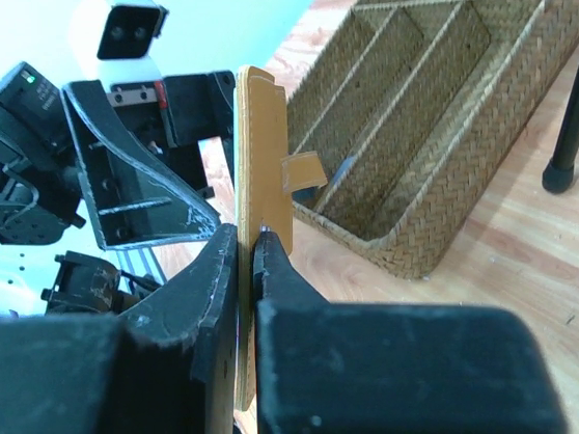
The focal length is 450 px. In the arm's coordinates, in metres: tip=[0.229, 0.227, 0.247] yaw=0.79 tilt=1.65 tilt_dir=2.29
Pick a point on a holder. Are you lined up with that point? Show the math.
Holder: at (259, 143)
Spot straight below the gripper: (509, 417)
Error right in the picture: about 0.027 m (measured parallel to the ground, though from here the point appears left of the landing spot)
Error up in the picture: about 0.004 m
Picture right, in the arm's axes = (cos(yaw), sin(yaw)) = (cos(0.79), sin(0.79)) = (0.704, 0.710)
Picture up, in the arm's axes = (-sin(yaw), cos(yaw)) = (-0.710, 0.704)
Move = error right * picture right + error up * picture up = 0.027 * (0.704, 0.710) + 0.004 * (-0.710, 0.704) = (0.016, 0.022) m
New position = tip + move = (0.229, 0.227) + (0.016, 0.022) = (0.245, 0.249) m
Distance to move = sqrt(0.016^2 + 0.022^2) = 0.027 m
Lined up (within 0.02 m)? 0.027 >= 0.02, so no
